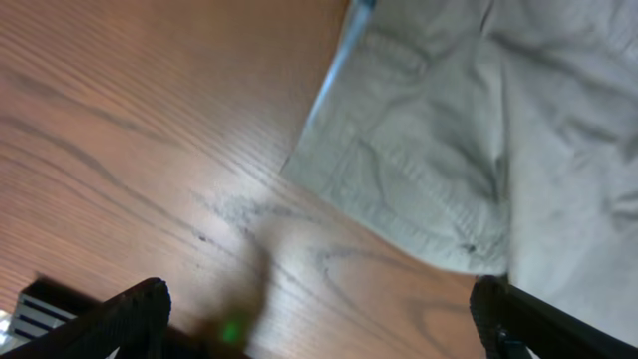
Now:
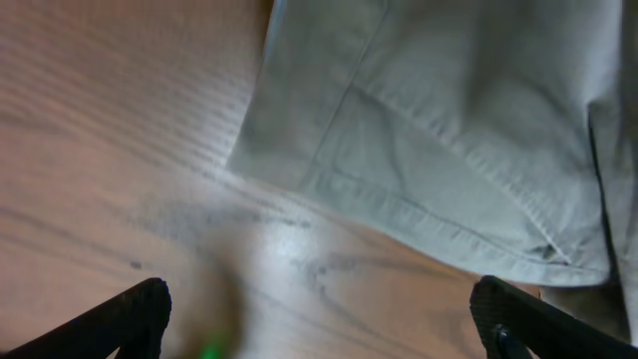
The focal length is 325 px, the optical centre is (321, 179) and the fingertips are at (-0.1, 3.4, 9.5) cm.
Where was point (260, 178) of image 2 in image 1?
[298, 184]
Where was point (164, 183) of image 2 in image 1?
[234, 184]
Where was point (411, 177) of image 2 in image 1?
[387, 192]
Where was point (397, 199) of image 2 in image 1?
[378, 206]
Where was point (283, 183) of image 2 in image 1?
[310, 190]
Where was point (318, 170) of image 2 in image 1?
[333, 183]
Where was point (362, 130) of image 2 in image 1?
[360, 161]
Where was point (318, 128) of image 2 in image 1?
[335, 157]
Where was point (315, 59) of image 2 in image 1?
[337, 120]
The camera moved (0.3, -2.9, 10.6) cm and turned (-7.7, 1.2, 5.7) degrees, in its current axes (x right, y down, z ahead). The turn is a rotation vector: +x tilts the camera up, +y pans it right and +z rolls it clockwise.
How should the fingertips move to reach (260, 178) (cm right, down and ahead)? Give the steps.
Match in image 1: (298, 184)
Lens distortion: small
With the camera's turn undone = (298, 184) rotated by (7.7, -1.2, -5.7) degrees = (289, 143)
Shift in y = 143 - 178 = -35 px
Pixels from centre = 143 - 179 = -36 px
Depth = (focal length × move down - pixels from centre × move ahead) / shift = (325 × (-2.9) - (-36) × 10.6) / (-35) = (-942.5 - (-381.6)) / (-35) = -560.9 / (-35) = 16.0 cm
Right of the camera = (x - centre x) × depth / focal length = (260 - 321) × 16.0 / 325 = -3.0 cm
Down from the camera = (y - centre y) × depth / focal length = (178 - 179) × 16.0 / 325 = 0.0 cm
From the fingertips = (right, down, depth) - fingertips = (-3.0, 0.0, 16.0) - (-0.1, 3.4, 9.5) = (-2.9, -3.4, 6.5) cm
Between the fingers? no
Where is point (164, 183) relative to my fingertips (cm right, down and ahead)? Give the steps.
Match in image 1: (234, 184)
Lens distortion: small
With the camera's turn undone = (234, 184) rotated by (7.7, -1.2, -5.7) degrees = (225, 149)
Shift in x = 225 - 164 = 61 px
Pixels from centre = 225 - 321 = -96 px
Depth = (focal length × move right - pixels from centre × move ahead) / shift = (325 × 0.3 - (-96) × 10.6) / 61 = (97.5 - (-1017.6)) / 61 = 1115.1 / 61 = 18.3 cm
Right of the camera = (x - centre x) × depth / focal length = (164 - 321) × 18.3 / 325 = -8.8 cm
Down from the camera = (y - centre y) × depth / focal length = (183 - 179) × 18.3 / 325 = 0.2 cm
From the fingertips = (right, down, depth) - fingertips = (-8.8, 0.2, 18.3) - (-0.1, 3.4, 9.5) = (-8.7, -3.2, 8.8) cm
Between the fingers? no
